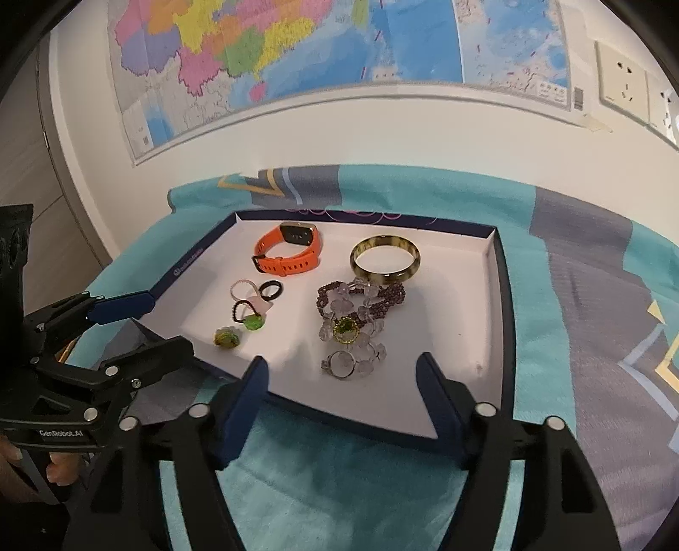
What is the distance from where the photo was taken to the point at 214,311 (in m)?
0.215

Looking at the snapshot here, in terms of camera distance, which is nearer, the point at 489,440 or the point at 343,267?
the point at 489,440

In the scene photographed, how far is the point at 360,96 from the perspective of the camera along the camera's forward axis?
10.60 inches

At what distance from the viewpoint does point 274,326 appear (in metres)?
0.192

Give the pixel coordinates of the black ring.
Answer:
(271, 291)

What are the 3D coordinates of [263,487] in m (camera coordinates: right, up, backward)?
(-0.042, -0.116, -0.104)

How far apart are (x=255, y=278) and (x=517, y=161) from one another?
1.062 ft

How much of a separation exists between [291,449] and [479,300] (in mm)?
168

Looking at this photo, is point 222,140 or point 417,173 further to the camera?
point 222,140

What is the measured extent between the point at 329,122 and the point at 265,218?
0.155 metres

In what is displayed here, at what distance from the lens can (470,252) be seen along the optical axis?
222mm

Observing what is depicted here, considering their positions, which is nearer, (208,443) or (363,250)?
(208,443)

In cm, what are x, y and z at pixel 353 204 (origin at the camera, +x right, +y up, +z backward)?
(1.9, 9.8, -34.6)

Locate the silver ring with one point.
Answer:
(340,364)

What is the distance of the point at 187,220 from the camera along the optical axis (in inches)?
16.62

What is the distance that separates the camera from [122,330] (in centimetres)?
21.7

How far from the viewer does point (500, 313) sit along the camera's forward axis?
15.3cm

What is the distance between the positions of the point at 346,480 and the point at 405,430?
43 millimetres

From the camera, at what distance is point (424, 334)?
0.548ft
